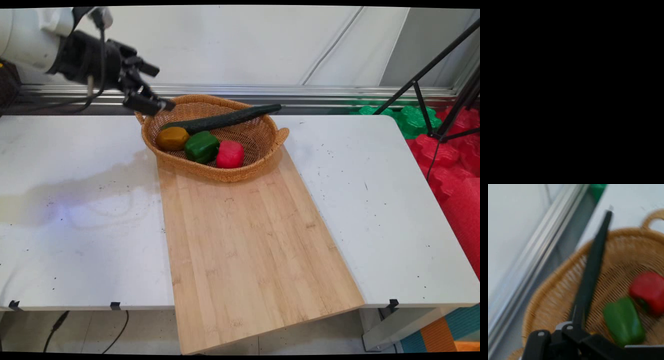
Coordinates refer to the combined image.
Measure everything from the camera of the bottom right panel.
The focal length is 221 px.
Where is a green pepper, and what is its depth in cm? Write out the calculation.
Location: (624, 321)
Endpoints: (608, 329), (638, 316)
Apparent span = sqrt((638 - 608)**2 + (329 - 316)**2) = 33 px
Real span ~ 6.1 cm
Depth = focal length * real span / apparent span = 221 * 6.1 / 33 = 40.9 cm
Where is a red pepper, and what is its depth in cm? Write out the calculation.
Location: (651, 292)
Endpoints: (644, 301), (663, 277)
Apparent span = sqrt((663 - 644)**2 + (301 - 277)**2) = 31 px
Real span ~ 5.9 cm
Depth = focal length * real span / apparent span = 221 * 5.9 / 31 = 42.1 cm
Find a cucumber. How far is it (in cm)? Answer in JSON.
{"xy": [591, 272], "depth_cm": 47.9}
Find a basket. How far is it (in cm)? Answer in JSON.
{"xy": [558, 294], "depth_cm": 51.0}
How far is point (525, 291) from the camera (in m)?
0.68
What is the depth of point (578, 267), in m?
0.52
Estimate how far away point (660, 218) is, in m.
0.46
